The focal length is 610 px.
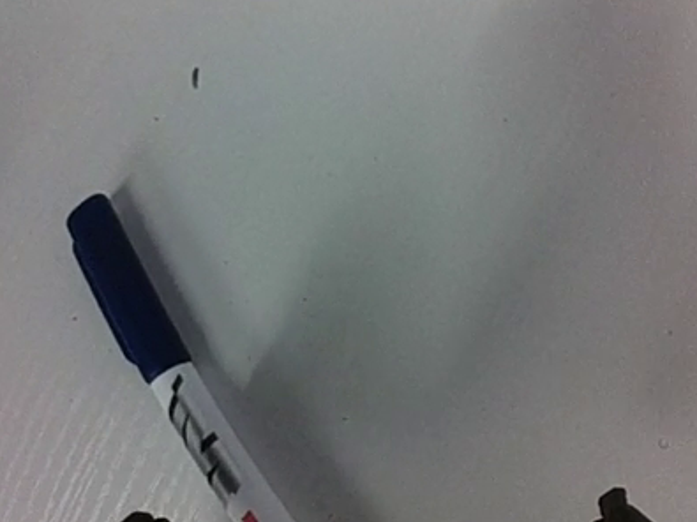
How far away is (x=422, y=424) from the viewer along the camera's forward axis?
118 mm

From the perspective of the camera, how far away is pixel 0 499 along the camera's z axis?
0.13m

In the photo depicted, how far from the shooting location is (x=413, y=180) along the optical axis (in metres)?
0.13

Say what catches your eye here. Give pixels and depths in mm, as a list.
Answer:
- blue-capped marker (180, 401): 116 mm

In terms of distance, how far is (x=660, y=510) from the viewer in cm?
10.9

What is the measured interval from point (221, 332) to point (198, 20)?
3.01 inches

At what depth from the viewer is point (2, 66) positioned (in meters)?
0.15

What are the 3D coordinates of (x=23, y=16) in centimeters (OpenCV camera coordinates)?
(-9.5, -6.9, 14.9)

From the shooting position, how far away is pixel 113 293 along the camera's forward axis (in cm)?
12.2

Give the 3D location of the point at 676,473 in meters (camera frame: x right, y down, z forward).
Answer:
(0.068, 0.045, 0.109)

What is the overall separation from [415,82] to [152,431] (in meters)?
0.10

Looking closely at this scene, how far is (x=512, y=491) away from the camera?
114mm

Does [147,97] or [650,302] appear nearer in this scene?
[650,302]

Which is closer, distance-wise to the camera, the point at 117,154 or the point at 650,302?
the point at 650,302

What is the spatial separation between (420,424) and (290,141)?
0.07 metres

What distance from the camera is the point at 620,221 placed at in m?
0.12

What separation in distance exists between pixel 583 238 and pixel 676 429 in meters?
0.04
